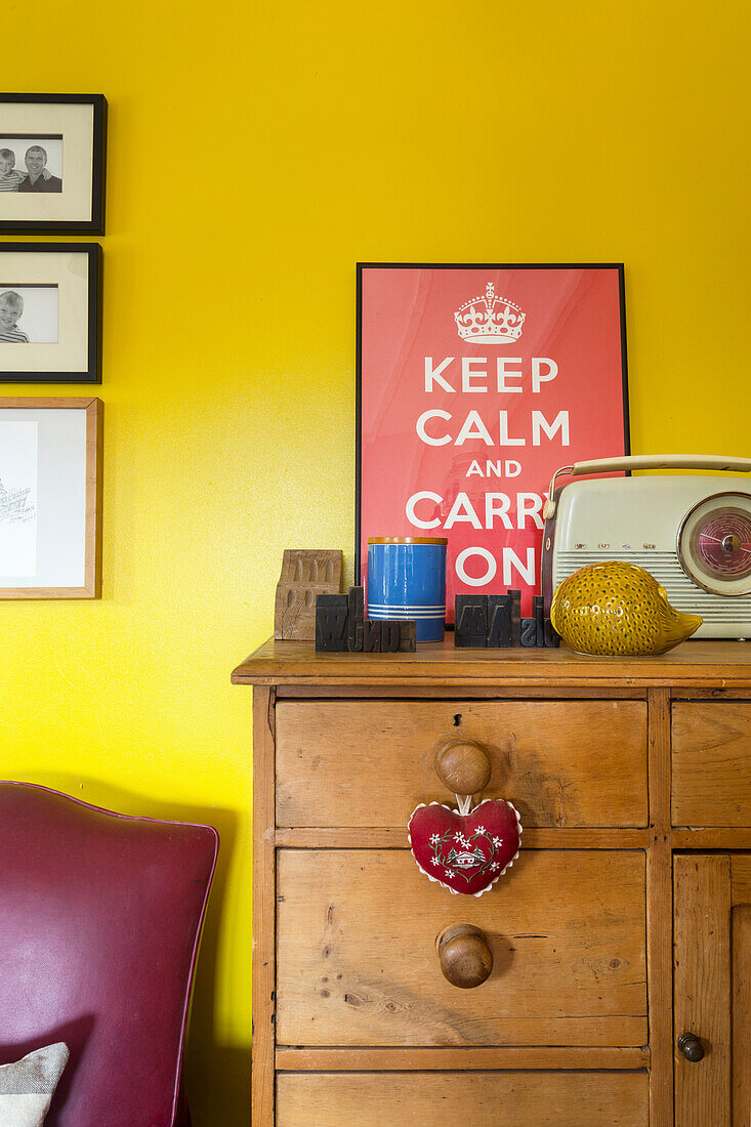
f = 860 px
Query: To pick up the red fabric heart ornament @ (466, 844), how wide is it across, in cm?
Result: Approx. 12.1 cm
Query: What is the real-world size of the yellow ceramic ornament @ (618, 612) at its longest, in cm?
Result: Approx. 18.1 cm
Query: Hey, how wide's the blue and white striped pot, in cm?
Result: Approx. 11.4 cm
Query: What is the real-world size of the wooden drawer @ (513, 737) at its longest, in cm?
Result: Approx. 43.2 cm
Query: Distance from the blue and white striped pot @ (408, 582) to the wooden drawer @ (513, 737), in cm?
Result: Approx. 27.5 cm
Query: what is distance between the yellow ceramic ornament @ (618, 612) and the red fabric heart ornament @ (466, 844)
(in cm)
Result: Approx. 32.9 cm
